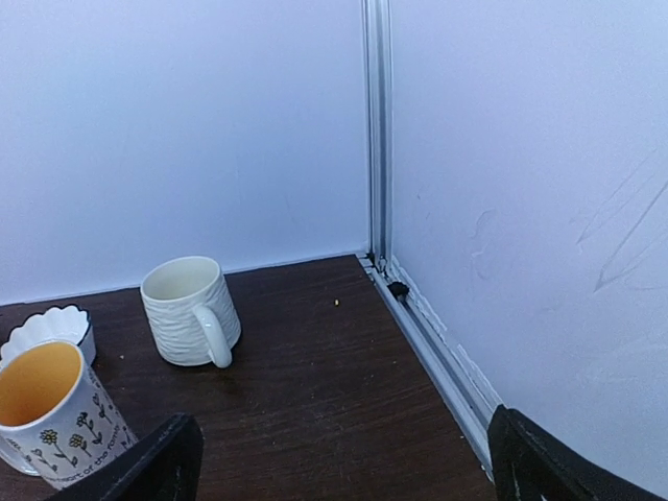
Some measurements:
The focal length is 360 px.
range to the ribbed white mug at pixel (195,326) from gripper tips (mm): 271
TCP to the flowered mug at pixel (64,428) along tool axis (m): 0.030
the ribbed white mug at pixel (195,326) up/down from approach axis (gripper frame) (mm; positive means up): -112
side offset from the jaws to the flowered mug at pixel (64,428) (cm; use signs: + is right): -16.7
